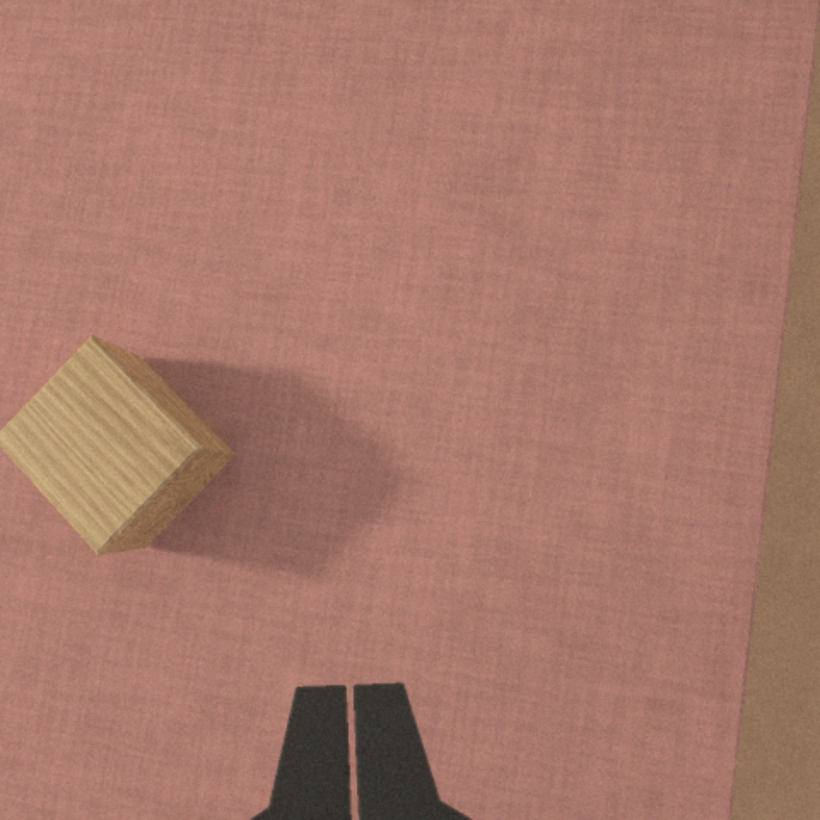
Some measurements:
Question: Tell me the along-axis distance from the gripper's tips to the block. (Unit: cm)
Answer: 17.9 cm.

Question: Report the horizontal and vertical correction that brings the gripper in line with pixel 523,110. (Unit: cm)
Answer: Right by 7.5 cm; up by 8.6 cm.

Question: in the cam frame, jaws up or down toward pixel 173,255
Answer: Up.

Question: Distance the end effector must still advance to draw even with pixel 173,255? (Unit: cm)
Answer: 25.4 cm.

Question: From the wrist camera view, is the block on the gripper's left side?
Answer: Yes.

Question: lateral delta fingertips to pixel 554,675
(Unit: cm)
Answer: Right by 8.0 cm.

